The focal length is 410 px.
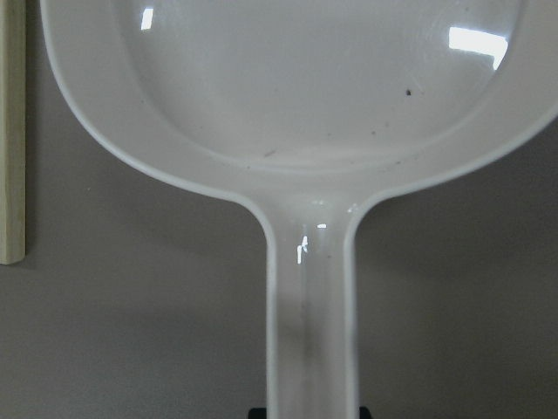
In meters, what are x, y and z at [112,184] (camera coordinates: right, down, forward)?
(-0.110, -0.018, 0.267)

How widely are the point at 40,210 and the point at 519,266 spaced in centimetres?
30.5

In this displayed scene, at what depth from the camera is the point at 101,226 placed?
0.893ft

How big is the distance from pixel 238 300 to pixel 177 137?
11.3 centimetres

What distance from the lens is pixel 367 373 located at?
248 millimetres

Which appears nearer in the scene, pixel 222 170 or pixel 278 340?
pixel 278 340

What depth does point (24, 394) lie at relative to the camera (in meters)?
0.304

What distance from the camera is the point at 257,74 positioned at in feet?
0.664

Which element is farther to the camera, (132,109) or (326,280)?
(132,109)

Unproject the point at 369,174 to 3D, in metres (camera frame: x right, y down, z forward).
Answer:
(0.039, -0.016, 0.177)

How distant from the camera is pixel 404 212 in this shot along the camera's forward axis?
0.232 metres

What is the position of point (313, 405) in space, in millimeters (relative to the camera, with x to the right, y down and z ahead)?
(13, 72, 151)

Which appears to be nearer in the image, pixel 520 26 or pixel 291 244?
pixel 291 244

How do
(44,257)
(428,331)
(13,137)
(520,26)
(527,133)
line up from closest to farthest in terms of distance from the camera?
(527,133), (520,26), (428,331), (13,137), (44,257)

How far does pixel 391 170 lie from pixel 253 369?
0.163 metres

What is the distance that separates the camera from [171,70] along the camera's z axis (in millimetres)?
203

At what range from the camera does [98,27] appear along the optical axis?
0.629 feet

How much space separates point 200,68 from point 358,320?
16.8 centimetres

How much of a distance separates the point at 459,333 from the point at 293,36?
7.41 inches

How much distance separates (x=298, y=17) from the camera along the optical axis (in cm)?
19.8

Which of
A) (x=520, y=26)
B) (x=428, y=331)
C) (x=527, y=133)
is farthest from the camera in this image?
(x=428, y=331)

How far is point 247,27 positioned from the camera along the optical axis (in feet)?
0.662

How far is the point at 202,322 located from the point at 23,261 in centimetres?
13.9
